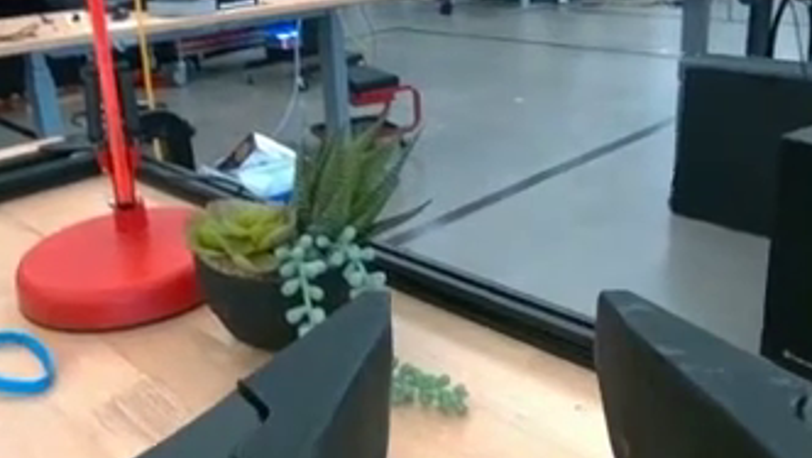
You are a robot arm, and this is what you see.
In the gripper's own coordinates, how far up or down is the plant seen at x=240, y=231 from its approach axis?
Down: 121 millimeters
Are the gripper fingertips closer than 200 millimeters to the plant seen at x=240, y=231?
No
